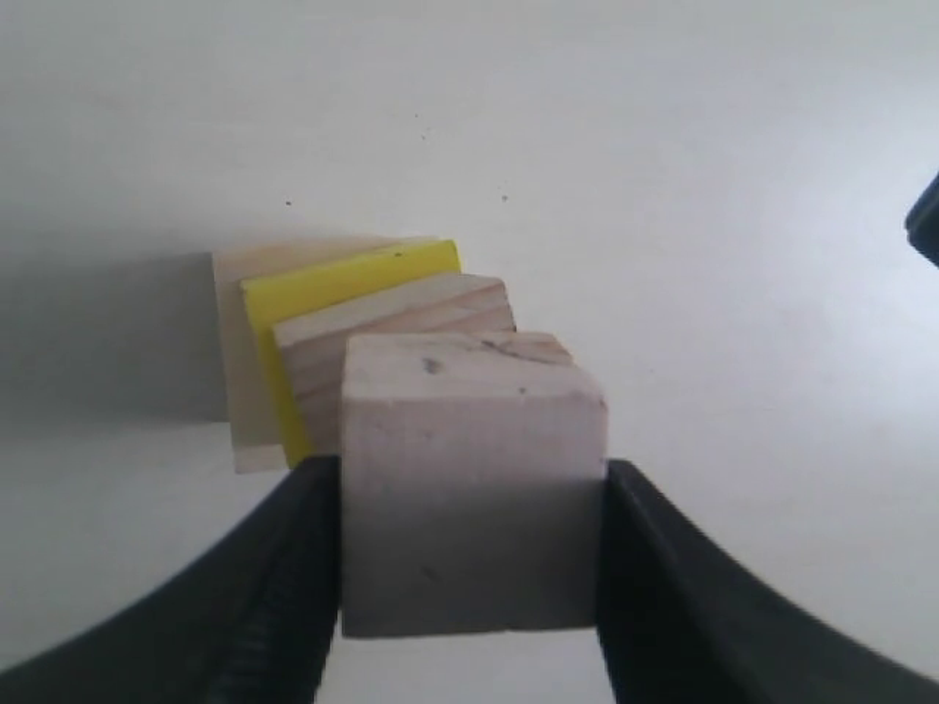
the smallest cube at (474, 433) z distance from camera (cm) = 11
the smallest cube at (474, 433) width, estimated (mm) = 39
